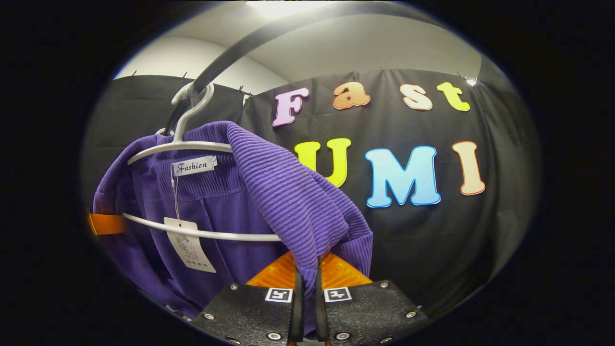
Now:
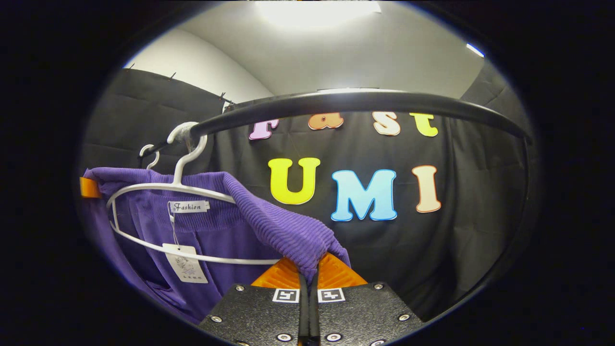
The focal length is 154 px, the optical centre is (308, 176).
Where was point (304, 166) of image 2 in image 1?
[333, 148]
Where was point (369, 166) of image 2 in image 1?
[406, 143]
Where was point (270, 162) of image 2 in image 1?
[296, 147]
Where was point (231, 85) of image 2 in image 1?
[249, 81]
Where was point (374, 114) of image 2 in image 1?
[401, 89]
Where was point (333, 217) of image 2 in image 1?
[369, 203]
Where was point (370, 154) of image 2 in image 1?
[404, 131]
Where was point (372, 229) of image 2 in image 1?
[414, 216]
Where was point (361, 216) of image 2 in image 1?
[401, 201]
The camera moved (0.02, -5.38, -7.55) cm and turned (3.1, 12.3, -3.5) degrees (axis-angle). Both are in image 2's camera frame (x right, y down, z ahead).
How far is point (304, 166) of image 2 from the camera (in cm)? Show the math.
Same point in image 1: (333, 148)
Lens distortion: small
Corrected for the turn = (333, 148) rotated by (-3.1, -12.3, 3.5) degrees = (301, 157)
Parallax in y = 157 - 166 = -9 px, too small to triangulate
Depth ≈ 87.1 cm
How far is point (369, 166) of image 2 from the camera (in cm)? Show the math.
Same point in image 1: (406, 143)
Lens distortion: too large to triangulate
Depth ≈ 79.0 cm
